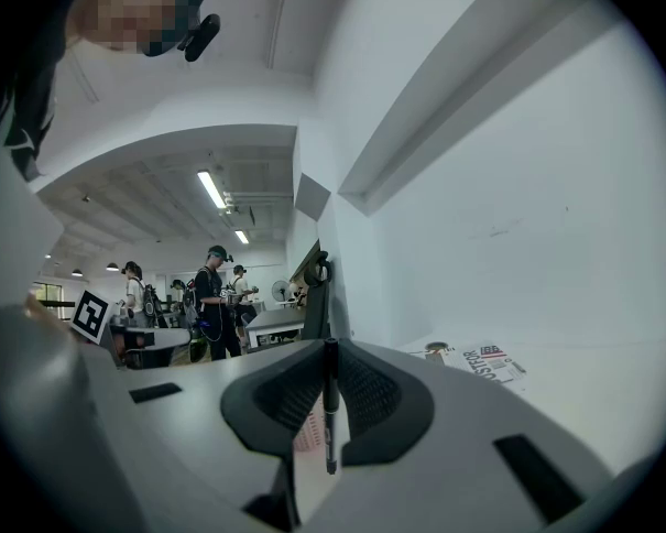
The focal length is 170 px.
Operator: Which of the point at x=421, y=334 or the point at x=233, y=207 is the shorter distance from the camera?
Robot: point at x=421, y=334
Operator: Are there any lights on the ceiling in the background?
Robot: Yes, there are lit ceiling lights in the background.
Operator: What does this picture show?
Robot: It shows a wide-angle view from a gripper with a black pen between its jaws, in a bright white room where people are standing in the background.
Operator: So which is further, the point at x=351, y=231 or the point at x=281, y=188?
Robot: point at x=281, y=188
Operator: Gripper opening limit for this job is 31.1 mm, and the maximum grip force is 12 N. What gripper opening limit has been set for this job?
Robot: 31.1 mm
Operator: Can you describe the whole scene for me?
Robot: A dark two-jawed gripper reaches forward in a white-walled room, with a slim black pen between its jaws. A printed sheet lies on the white surface to the right, and a black-and-white square marker stands out on the left. In the background, several people wearing headgear stand near tables under ceiling lights.
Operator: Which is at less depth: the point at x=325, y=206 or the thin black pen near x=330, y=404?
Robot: thin black pen near x=330, y=404
